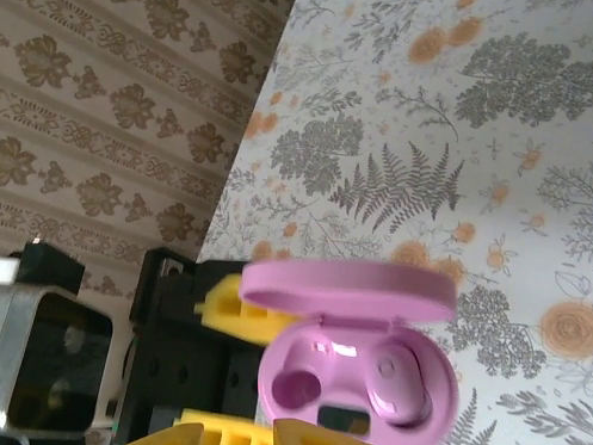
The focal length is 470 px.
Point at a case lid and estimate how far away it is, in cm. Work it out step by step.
Position in the image: (304, 288)
Endpoints: (241, 283), (455, 294)
Span in the image = sqrt((455 - 241)^2 + (294 - 283)^2) = 214 px
Physical span ≈ 5.4 cm
Depth = focal length * physical span / span in the image = 470 * 5.4 / 214 = 11.9 cm
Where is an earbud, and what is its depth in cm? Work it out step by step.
Position in the image: (397, 395)
Endpoints: (383, 344), (405, 424)
Span in the image = sqrt((405 - 383)^2 + (424 - 344)^2) = 83 px
Physical span ≈ 2.2 cm
Depth = focal length * physical span / span in the image = 470 * 2.2 / 83 = 12.5 cm
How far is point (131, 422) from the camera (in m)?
0.173
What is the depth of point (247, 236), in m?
0.656
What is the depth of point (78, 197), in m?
0.691
